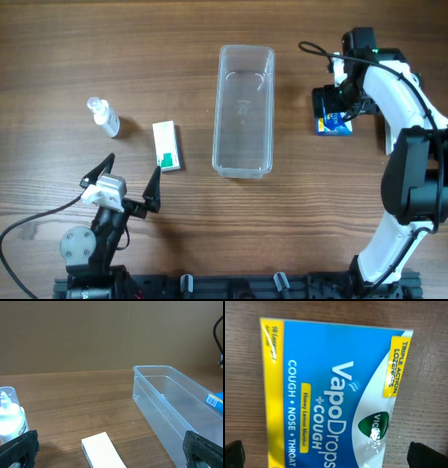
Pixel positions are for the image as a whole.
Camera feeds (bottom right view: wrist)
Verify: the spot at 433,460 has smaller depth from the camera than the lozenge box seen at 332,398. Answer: Yes.
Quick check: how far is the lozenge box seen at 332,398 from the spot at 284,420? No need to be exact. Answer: About 32mm.
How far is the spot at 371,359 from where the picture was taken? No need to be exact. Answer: About 94mm.
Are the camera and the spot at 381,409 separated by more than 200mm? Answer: No.
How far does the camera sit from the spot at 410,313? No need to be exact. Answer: About 118mm.
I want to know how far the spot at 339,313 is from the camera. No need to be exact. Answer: About 115mm.
